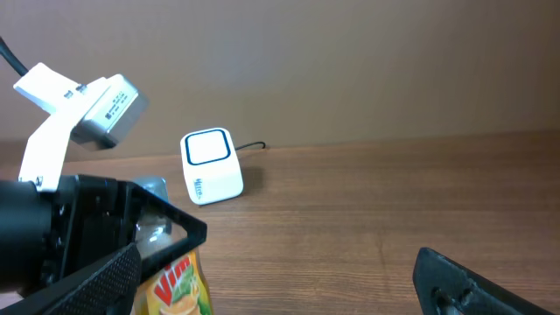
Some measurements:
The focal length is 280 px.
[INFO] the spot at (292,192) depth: 47 centimetres.
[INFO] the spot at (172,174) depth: 58 centimetres.
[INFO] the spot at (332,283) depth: 30 centimetres.
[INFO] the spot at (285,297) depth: 29 centimetres.
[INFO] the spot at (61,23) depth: 57 centimetres.
